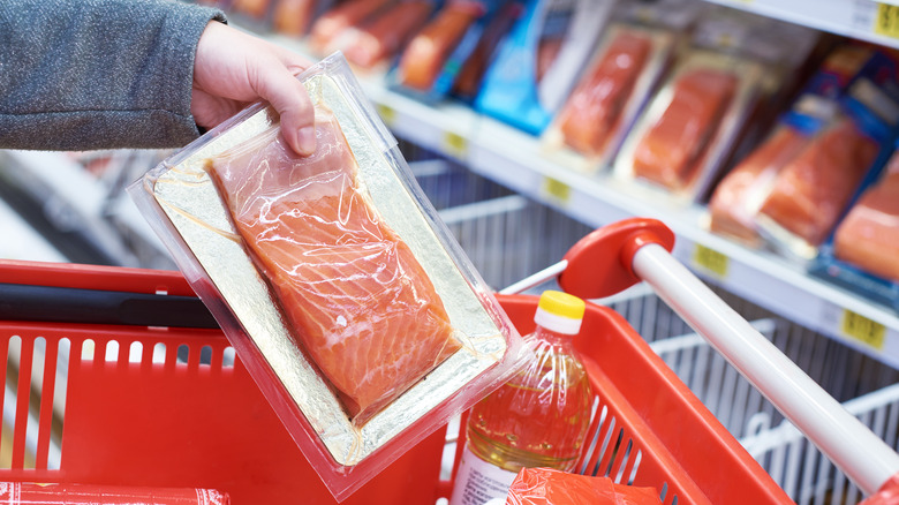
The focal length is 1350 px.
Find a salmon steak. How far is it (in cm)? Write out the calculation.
Pixel: (334, 266)
Opposite edges: (258, 137), (408, 386)
Apparent size = sqrt((408 - 258)^2 + (386 - 137)^2) = 291 px
Physical size: about 20.2 cm
Depth = focal length * physical size / apparent size = 1350 * 20.2 / 291 = 93.7 cm
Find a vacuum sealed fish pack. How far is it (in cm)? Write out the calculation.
Pixel: (333, 279)
Opposite edges: (226, 123), (433, 428)
Apparent size = sqrt((433 - 226)^2 + (428 - 123)^2) = 369 px
Physical size: about 25.7 cm
Depth = focal length * physical size / apparent size = 1350 * 25.7 / 369 = 94.0 cm
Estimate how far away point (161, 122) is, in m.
0.991
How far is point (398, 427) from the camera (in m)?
0.946
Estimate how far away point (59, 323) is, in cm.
97.4
